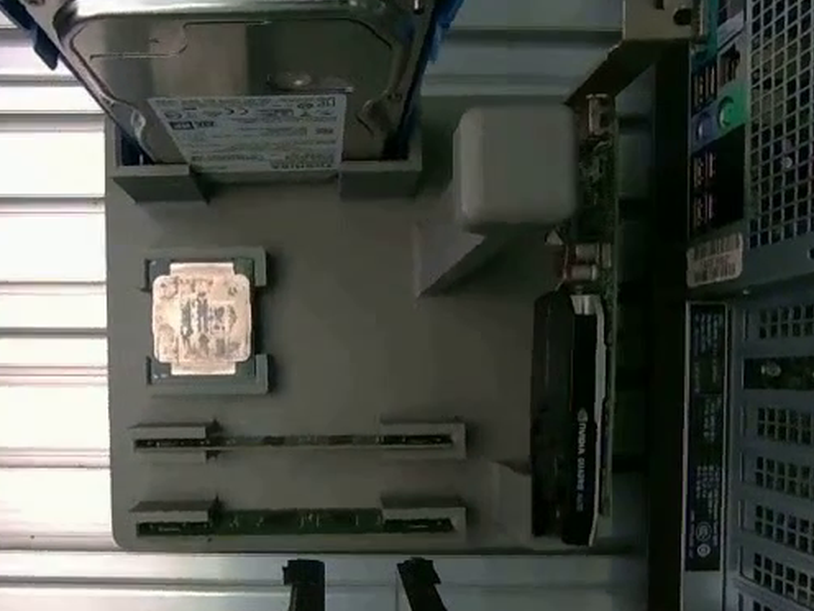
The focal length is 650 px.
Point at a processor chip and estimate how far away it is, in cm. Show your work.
Position in the image: (201, 303)
Edges: (202, 263), (202, 375)
Span in pixels = 375 - 263 = 112 px
True span ≈ 4.9 cm
Depth = focal length * true span / span in pixels = 650 * 4.9 / 112 = 28.4 cm
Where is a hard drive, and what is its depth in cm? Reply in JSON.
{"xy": [222, 76], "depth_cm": 18.5}
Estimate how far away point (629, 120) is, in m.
0.30
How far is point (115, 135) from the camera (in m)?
0.26
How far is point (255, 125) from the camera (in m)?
0.22
